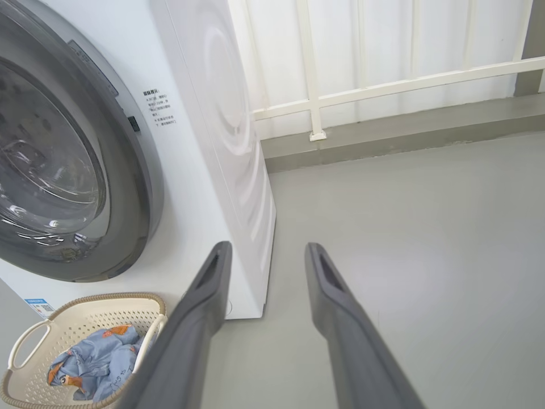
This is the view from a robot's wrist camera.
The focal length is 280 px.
[INFO] greater camera distance (point x=178, y=84, the low kerb seen at x=407, y=131): The low kerb seen at x=407, y=131
[INFO] the white railing seen at x=411, y=83 observed depth: 1.114 meters
[INFO] point x=188, y=149 camera range: 0.396 meters
[INFO] point x=139, y=99 depth (from camera): 0.360 meters
